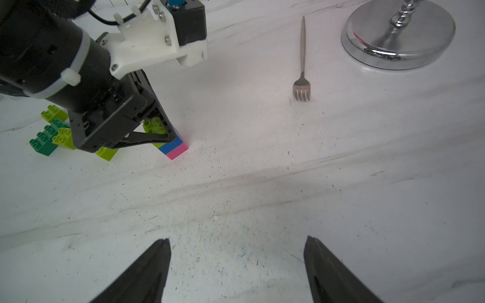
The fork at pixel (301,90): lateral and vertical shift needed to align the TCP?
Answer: Right by 105 mm, then up by 48 mm.
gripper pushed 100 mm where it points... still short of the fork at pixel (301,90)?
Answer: Yes.
